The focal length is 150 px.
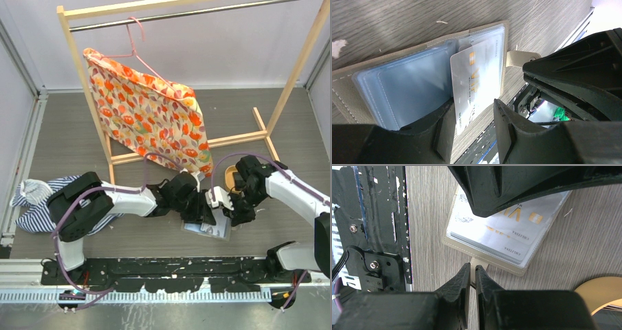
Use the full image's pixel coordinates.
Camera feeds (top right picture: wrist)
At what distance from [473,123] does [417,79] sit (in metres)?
0.116

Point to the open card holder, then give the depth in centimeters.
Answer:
[411, 85], 10.7 centimeters

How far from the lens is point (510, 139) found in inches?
2.79

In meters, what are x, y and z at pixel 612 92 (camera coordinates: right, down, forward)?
(0.089, 0.006, 0.096)

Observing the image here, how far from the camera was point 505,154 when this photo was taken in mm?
83

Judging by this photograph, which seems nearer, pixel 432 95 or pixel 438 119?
pixel 438 119

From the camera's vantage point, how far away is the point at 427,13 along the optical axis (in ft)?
0.331

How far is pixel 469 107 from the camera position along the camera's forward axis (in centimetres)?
16.5

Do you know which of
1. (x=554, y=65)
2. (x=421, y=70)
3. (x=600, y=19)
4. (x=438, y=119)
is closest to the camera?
(x=438, y=119)

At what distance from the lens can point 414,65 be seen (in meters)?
0.104

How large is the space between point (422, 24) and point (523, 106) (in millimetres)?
252

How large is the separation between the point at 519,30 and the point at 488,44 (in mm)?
67

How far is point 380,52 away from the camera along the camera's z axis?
0.296 ft

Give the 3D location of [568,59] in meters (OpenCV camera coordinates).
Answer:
(0.091, -0.023, 0.146)

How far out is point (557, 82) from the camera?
0.131m

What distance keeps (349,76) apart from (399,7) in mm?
50

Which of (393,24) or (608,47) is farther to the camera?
(608,47)

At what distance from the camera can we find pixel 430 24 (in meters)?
0.106
